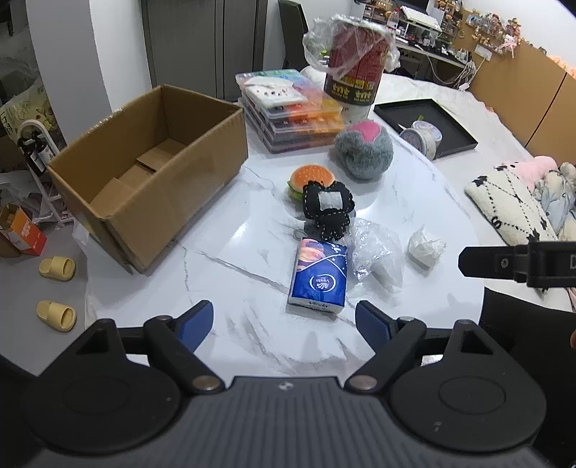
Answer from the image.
Is the crumpled white wad at (427,248) or the wrapped red tub at (355,68) the nearer one?
=> the crumpled white wad
Is the white marble table at (252,252) or the patterned cushion at (511,205) the nearer one?
=> the white marble table
Is the blue tissue pack at (319,275) or the soft toy burger at (308,180) the nearer one?
=> the blue tissue pack
Is the surface at (443,237) or the surface at (318,256) the nearer one?
=> the surface at (318,256)
